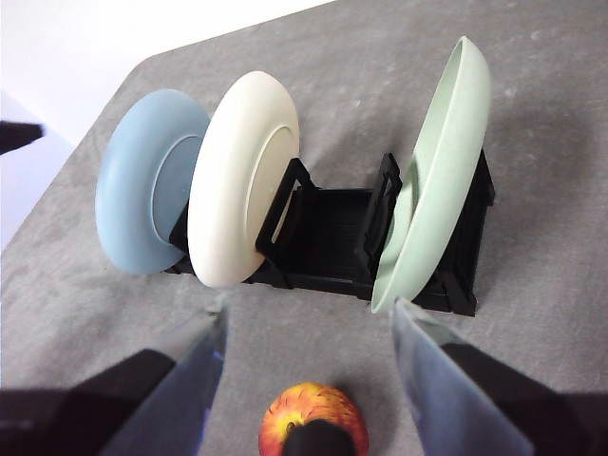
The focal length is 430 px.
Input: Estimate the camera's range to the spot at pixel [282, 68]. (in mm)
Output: ~685 millimetres.
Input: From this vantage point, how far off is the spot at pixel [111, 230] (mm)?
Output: ~381 millimetres.
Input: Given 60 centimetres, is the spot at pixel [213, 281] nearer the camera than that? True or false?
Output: True.
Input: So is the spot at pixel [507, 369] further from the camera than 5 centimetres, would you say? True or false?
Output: True.
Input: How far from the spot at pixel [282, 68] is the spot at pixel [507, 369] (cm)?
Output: ~66.4 centimetres.
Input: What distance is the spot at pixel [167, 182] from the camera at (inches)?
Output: ~16.7 inches.
